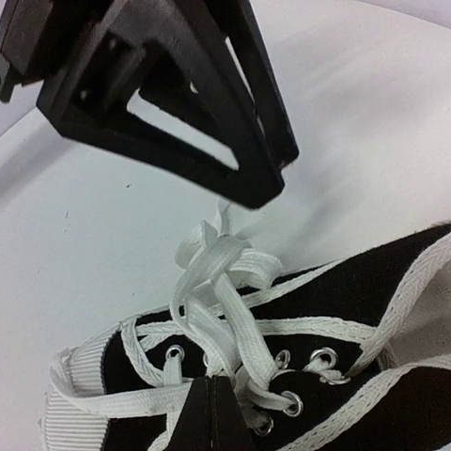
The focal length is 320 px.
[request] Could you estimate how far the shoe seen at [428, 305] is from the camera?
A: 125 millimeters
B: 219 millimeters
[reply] A
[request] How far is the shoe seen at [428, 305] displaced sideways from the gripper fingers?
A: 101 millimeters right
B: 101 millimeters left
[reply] A
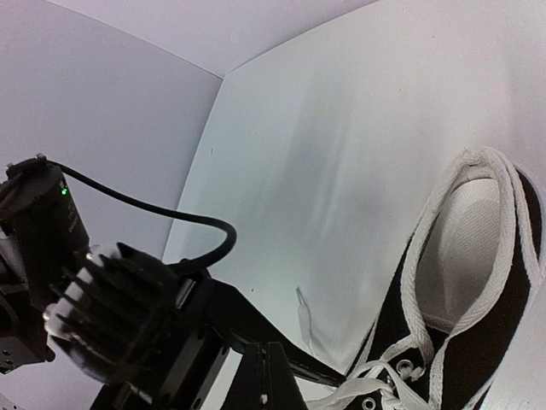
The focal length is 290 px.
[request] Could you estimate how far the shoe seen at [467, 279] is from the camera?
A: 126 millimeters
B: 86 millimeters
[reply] A
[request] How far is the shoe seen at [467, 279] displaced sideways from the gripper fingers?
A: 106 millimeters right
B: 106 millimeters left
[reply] A
